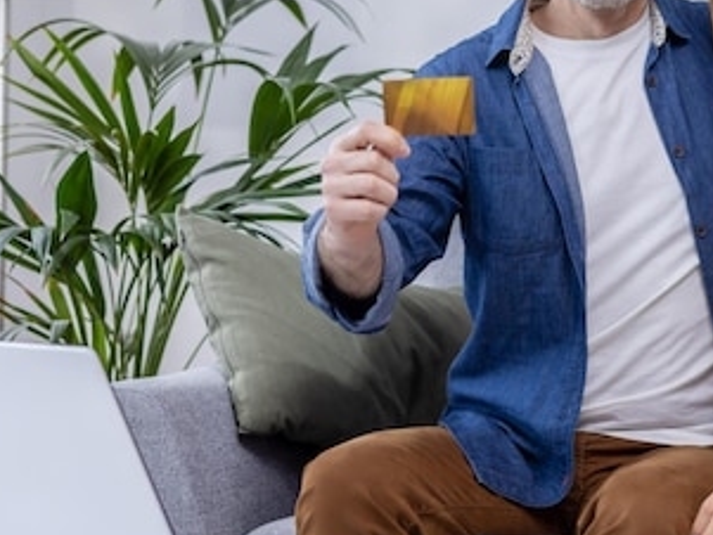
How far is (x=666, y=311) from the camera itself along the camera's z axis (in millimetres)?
2013

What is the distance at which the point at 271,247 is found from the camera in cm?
245

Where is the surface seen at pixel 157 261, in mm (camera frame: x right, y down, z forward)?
(-334, -11, 3250)

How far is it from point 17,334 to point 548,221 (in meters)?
1.45

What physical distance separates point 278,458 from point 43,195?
260 cm

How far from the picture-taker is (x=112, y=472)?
1.29 m

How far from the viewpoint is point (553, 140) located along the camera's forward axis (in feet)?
6.80

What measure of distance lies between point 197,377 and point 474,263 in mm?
397

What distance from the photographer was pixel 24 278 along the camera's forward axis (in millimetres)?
4863

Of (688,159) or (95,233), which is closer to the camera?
(688,159)

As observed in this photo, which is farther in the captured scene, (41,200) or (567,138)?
(41,200)

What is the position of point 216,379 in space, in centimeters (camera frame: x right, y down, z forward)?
(-17, 13, 231)

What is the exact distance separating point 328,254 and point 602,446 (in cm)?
35

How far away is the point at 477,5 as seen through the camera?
4.66m

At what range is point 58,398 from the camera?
1306 millimetres

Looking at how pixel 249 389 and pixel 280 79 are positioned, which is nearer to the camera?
pixel 249 389

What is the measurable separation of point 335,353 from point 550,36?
0.47m

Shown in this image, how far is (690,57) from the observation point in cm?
212

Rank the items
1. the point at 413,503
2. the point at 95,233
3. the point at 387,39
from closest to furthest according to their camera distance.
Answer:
the point at 413,503 < the point at 95,233 < the point at 387,39

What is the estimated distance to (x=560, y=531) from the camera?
6.65 feet

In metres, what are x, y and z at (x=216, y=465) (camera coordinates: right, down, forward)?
(-0.16, 0.23, 2.22)

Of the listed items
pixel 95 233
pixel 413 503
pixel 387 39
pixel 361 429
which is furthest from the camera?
pixel 387 39

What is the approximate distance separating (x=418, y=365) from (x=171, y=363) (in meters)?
2.51
